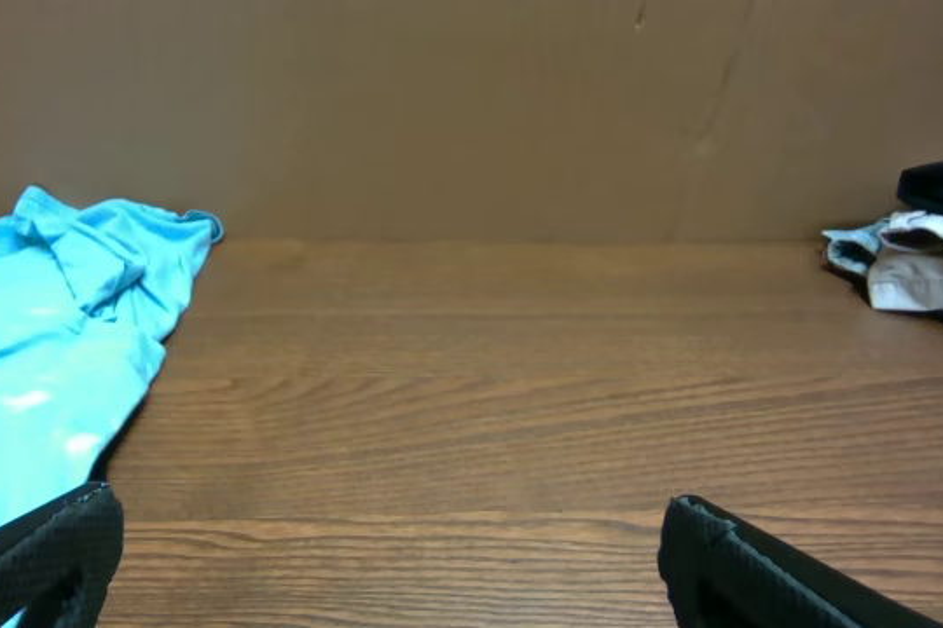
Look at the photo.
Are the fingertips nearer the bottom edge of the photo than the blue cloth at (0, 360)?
Yes.
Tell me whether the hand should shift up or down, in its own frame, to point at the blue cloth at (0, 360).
It's down in the gripper's frame.
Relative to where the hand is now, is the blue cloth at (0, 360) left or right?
Left for the blue cloth at (0, 360).
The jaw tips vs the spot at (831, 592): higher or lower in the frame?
The jaw tips are higher in the frame.
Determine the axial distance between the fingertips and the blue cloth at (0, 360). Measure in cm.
23.1 centimetres more.
